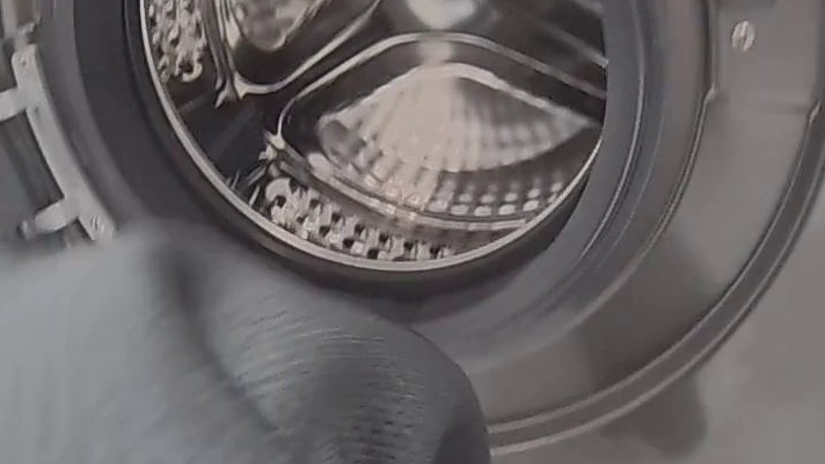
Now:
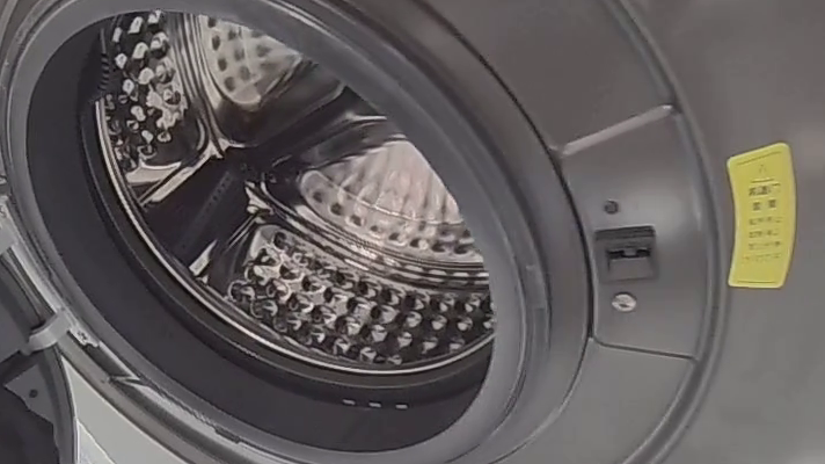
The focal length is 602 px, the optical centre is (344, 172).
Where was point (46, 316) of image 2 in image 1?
[56, 196]
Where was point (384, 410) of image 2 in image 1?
[437, 296]
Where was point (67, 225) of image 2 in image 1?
[101, 87]
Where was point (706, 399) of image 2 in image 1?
out of view
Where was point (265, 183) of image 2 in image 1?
[282, 129]
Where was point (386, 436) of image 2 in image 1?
[447, 311]
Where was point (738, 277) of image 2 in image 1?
out of view
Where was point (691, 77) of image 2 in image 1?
out of view
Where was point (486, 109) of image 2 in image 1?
out of view
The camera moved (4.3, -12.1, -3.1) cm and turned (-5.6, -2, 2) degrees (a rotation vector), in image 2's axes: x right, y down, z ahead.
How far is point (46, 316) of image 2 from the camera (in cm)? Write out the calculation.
Same point in image 1: (56, 196)
Lens distortion: too large to triangulate
Depth by eye ≈ 40.8 cm
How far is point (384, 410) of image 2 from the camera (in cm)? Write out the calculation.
Same point in image 1: (437, 296)
Lens distortion: too large to triangulate
Depth by eye ≈ 38.1 cm
